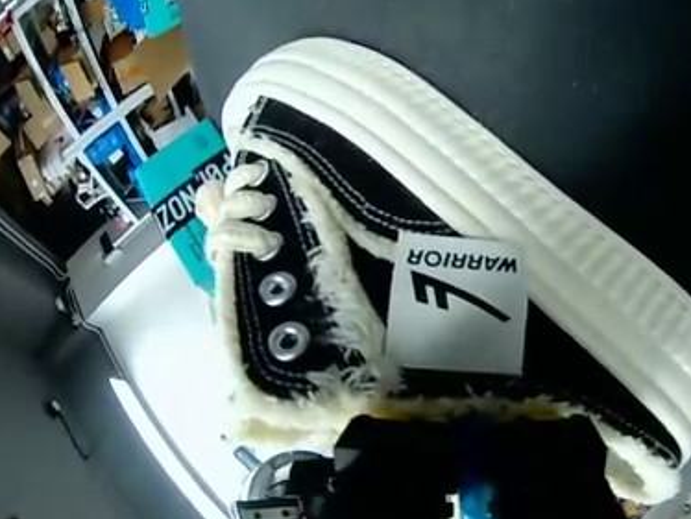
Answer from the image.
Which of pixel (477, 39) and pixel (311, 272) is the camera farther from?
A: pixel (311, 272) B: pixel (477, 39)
A
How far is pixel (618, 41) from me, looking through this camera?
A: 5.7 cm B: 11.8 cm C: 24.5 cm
A
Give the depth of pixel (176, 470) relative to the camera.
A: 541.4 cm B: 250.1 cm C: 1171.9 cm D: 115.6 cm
B
